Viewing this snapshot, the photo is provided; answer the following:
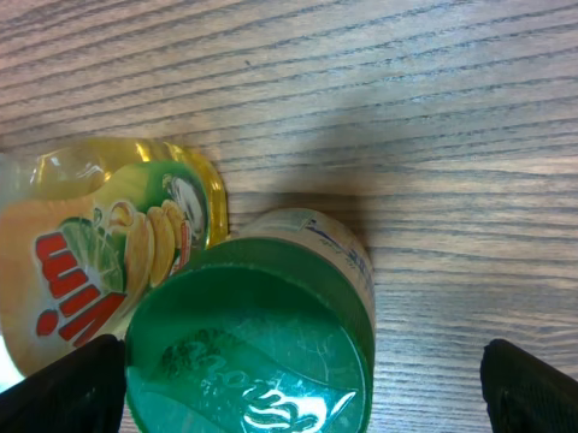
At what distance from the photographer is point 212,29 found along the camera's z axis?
16.8 cm

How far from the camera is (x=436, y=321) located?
0.555 ft

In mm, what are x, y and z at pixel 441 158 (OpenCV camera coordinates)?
(63, -24, 157)

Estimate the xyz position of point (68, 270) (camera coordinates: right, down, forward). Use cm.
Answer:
(-4.8, 1.2, 8.7)

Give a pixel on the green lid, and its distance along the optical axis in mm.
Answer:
(252, 343), 97 mm

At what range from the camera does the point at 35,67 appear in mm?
188

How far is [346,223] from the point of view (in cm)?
17.0

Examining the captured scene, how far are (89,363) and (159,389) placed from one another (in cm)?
2.6

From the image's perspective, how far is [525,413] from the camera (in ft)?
0.244

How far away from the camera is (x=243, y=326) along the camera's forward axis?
9.6cm

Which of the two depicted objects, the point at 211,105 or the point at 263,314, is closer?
the point at 263,314

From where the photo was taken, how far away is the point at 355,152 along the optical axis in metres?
0.164

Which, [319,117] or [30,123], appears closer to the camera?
[319,117]

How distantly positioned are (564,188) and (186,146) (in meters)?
0.161

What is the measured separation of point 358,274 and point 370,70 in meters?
0.085

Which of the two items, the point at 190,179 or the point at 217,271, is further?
the point at 190,179

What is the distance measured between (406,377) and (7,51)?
0.240 metres

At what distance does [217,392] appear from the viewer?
0.101 m
